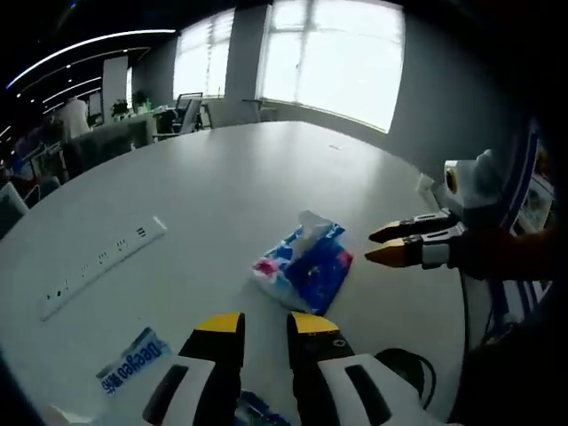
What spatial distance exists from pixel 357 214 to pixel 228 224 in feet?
0.857

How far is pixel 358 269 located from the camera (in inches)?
10.43

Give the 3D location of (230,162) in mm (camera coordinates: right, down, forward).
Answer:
(-127, -177, 502)

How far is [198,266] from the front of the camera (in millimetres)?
244

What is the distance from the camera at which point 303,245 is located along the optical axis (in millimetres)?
205

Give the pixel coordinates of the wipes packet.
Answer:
(133,362)

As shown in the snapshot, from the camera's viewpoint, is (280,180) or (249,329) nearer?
(249,329)

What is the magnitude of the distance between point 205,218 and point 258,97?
266.6 centimetres

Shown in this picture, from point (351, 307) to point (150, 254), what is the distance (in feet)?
0.996

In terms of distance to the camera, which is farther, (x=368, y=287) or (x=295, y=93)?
(x=295, y=93)

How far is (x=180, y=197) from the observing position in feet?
1.186

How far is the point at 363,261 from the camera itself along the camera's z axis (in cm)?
27.7

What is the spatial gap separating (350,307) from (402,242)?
0.110 meters

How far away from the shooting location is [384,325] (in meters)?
0.194

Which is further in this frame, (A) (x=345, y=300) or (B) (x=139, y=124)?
(B) (x=139, y=124)

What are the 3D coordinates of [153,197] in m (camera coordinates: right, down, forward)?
(-0.274, -0.063, 0.356)

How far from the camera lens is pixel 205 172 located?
0.451m

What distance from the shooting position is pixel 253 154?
1.836 ft
